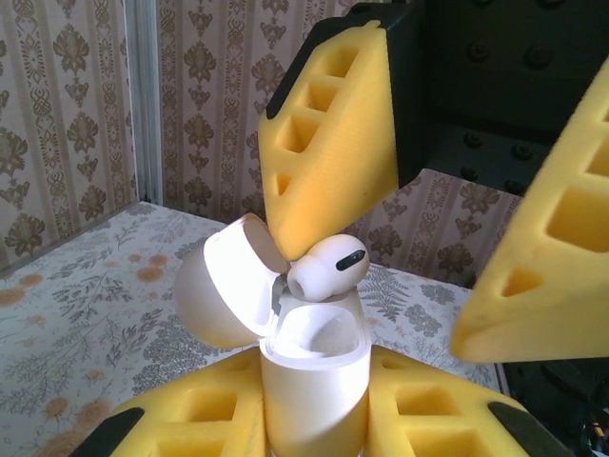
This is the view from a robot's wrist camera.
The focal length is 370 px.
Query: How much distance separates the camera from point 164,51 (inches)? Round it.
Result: It's 28 inches away.
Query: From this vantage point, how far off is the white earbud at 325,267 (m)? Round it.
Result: I'd estimate 0.09 metres.
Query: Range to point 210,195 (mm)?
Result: It's roughly 827 millimetres from the lens.
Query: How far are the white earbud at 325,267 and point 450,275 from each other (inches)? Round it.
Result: It comes to 28 inches.
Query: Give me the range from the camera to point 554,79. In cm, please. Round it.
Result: Roughly 10 centimetres from the viewpoint.
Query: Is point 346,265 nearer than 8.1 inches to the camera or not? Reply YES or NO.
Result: YES
